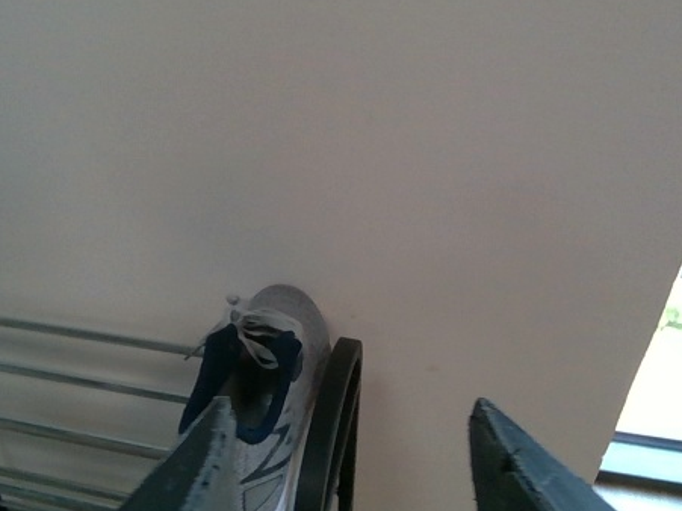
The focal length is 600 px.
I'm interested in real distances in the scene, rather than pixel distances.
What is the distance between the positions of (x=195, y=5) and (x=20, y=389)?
496 mm

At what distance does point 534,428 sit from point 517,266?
18.6 centimetres

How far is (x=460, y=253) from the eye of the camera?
0.513 m

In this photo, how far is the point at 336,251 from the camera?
0.526 metres

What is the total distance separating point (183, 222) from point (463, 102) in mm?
257

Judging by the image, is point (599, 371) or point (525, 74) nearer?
point (525, 74)

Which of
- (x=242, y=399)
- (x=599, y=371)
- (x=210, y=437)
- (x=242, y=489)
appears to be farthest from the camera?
(x=599, y=371)

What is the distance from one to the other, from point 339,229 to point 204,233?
122mm

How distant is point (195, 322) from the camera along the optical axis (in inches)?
22.98

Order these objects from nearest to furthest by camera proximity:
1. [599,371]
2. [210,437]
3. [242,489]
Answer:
[210,437], [242,489], [599,371]

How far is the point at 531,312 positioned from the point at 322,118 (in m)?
0.245

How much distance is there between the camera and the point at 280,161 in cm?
49.3

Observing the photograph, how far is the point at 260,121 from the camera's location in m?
0.479

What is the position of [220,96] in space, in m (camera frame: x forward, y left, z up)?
(0.474, 0.095, 0.125)

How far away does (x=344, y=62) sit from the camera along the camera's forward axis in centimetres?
44.9

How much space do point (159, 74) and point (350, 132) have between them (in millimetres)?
157

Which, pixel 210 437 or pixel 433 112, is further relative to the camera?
pixel 433 112

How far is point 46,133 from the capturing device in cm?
51.0

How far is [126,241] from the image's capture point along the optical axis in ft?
1.808

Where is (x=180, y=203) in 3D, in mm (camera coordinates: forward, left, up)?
(524, 141, 46)

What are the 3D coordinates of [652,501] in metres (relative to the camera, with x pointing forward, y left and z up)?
(1.115, -0.570, -0.451)

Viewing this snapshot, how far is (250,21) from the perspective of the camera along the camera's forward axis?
17.47 inches

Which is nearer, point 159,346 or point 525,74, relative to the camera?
point 525,74
